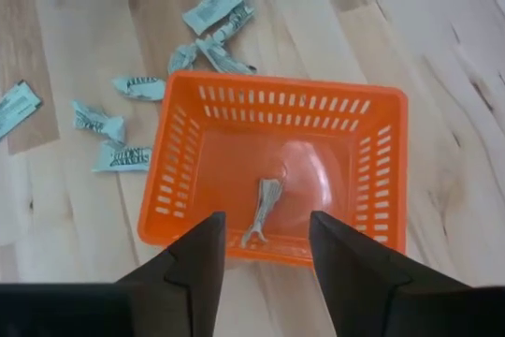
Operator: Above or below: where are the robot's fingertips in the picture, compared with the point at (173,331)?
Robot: above
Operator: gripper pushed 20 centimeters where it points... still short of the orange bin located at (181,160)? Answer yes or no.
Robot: no
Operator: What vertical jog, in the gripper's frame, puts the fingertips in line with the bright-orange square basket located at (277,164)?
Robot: down 2.4 centimeters
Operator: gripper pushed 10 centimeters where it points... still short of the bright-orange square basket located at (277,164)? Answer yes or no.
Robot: yes
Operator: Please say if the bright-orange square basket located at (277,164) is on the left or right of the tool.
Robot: right
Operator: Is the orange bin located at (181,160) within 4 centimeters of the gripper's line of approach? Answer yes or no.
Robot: no
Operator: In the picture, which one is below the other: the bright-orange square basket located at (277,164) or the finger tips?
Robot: the finger tips
